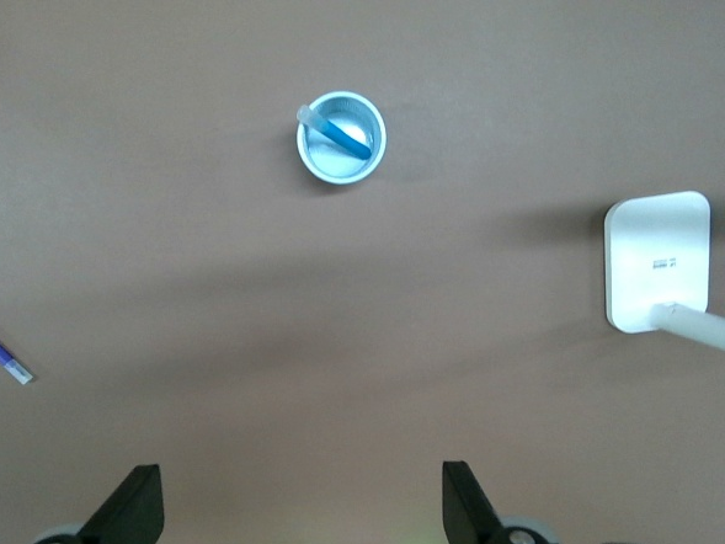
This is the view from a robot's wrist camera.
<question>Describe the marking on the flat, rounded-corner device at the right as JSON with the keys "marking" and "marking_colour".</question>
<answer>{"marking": "small printed characters", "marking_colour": "grey"}</answer>
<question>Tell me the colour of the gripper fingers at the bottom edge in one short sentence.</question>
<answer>The gripper fingers are black.</answer>
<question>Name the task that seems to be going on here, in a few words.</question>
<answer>Putting markers into a cup</answer>
<question>I need the approach-axis distance from the fingertips to the blue marker at <340, 132>.</question>
<answer>38.0 centimeters</answer>
